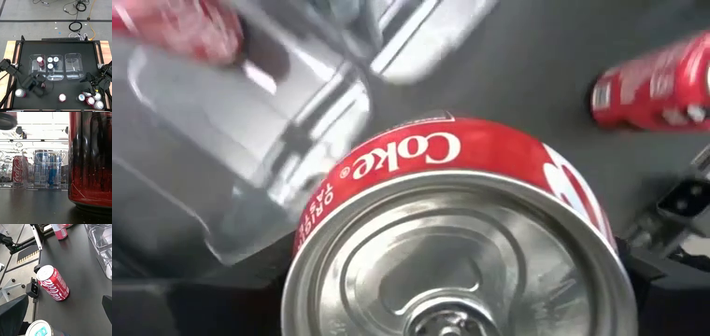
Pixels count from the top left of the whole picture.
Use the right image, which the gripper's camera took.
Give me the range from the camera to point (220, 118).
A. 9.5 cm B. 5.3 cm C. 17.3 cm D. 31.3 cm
D.
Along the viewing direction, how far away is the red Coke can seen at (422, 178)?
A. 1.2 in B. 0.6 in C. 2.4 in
C.
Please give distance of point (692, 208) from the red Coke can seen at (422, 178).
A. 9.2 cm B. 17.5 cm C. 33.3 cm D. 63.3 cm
C.
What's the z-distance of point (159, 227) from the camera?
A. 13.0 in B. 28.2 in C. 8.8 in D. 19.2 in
A.
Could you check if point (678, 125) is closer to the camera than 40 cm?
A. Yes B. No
A.
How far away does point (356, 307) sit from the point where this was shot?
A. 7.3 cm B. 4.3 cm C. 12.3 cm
A.
